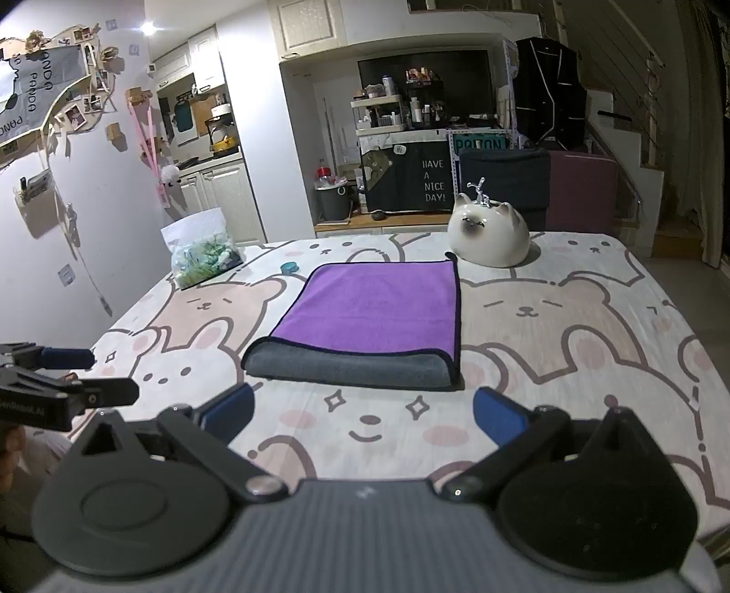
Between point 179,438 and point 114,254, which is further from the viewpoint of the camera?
point 114,254

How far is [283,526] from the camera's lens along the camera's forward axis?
4.6 cm

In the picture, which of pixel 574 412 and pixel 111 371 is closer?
pixel 574 412

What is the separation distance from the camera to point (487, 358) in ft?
1.408

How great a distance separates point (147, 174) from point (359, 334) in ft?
3.782

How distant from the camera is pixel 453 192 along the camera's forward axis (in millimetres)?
2168

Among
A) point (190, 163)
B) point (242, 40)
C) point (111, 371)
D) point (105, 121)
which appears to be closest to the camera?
point (111, 371)

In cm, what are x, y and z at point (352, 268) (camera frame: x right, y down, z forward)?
(-2.7, -8.4, 68.6)

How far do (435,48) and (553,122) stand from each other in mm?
1017

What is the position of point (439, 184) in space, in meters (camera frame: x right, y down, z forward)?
(0.499, -0.854, 2.161)

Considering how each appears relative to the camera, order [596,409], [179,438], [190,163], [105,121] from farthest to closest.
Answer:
1. [190,163]
2. [105,121]
3. [596,409]
4. [179,438]

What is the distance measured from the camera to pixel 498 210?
0.581 m

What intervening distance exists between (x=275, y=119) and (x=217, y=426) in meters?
2.428

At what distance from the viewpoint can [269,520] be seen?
0.046m

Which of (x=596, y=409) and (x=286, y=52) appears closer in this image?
(x=596, y=409)

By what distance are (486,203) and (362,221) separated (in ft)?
6.190

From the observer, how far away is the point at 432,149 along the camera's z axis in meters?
2.029

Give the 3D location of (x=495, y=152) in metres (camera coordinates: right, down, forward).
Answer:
(0.514, -0.623, 1.174)

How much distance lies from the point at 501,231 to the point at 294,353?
0.420 meters

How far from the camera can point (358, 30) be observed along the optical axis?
61.47 inches

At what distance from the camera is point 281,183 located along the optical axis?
7.613ft

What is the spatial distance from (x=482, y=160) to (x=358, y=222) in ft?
4.379

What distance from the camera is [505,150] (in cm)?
117.4
